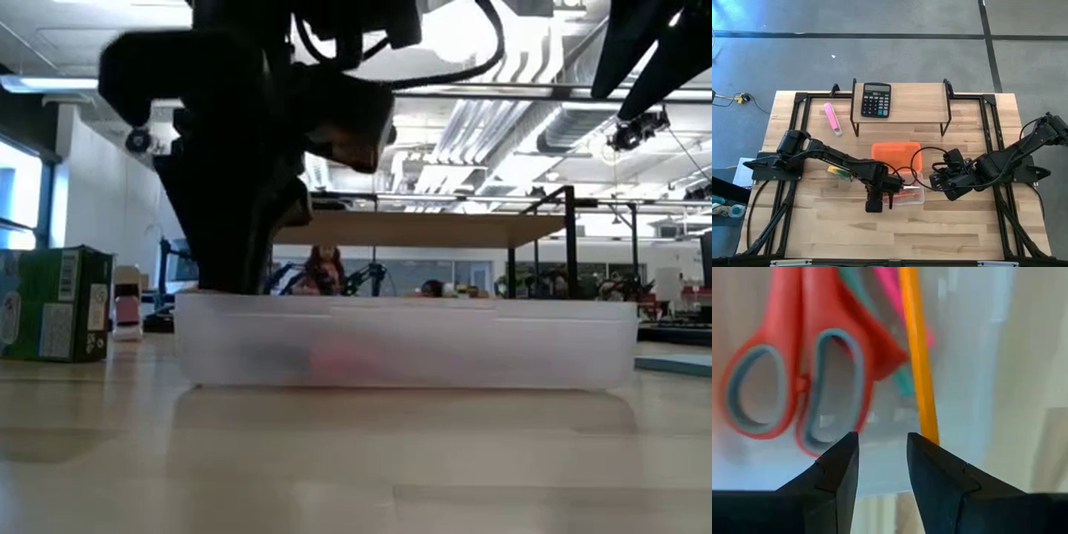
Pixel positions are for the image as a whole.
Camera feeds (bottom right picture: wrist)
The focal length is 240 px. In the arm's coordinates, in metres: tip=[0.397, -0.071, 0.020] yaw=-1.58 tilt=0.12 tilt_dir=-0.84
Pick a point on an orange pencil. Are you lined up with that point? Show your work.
Orange pencil: at (917, 348)
Where the gripper would land: (877, 421)
Gap right in the picture ~ 0.014 m
Gap up in the picture ~ 0.042 m
Picture right, in the arm's axes = (cos(yaw), sin(yaw)) = (cos(-1.58), sin(-1.58)) = (-0.009, -1.000)
Picture up, in the arm's axes = (-sin(yaw), cos(yaw)) = (1.000, -0.009)
Move = gap right * picture right + gap up * picture up = 0.014 * (-0.009, -1.000) + 0.042 * (1.000, -0.009) = (0.042, -0.014) m
Goal = tip + move = (0.397, -0.071) + (0.042, -0.014) = (0.439, -0.085) m
Distance to move = sqrt(0.042**2 + (-0.014)**2) = 0.044 m
Lined up (within 0.02 m)? 0.044 >= 0.02, so no
